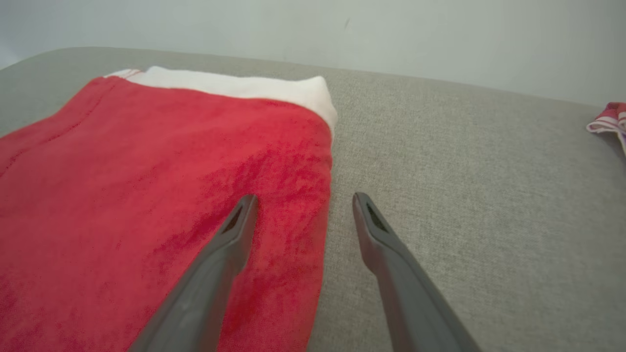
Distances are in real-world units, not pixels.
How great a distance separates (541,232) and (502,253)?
2.9 cm

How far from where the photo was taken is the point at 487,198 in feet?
0.460

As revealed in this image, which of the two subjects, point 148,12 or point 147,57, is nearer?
point 147,57

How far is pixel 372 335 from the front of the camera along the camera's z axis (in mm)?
102

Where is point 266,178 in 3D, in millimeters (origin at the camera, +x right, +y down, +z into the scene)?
(-21, -7, 111)

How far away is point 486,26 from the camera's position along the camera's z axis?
33.0cm

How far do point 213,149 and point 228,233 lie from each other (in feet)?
0.150

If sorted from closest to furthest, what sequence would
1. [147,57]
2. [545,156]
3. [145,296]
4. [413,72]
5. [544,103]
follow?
[145,296], [545,156], [544,103], [147,57], [413,72]

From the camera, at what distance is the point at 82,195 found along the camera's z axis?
0.108 metres

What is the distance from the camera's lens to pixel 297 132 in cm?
11.2

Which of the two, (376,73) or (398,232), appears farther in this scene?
(376,73)

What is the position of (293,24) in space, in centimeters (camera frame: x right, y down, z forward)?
(-3.3, -29.5, 41.0)

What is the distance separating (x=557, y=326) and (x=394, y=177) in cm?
10.5

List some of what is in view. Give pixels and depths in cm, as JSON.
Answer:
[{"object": "garment", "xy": [146, 195], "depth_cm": 10.5}]

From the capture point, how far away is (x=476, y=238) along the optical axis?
12.5 cm

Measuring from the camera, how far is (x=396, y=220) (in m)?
0.134

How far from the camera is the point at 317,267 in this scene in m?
0.111

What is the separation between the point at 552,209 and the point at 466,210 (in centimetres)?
5.2
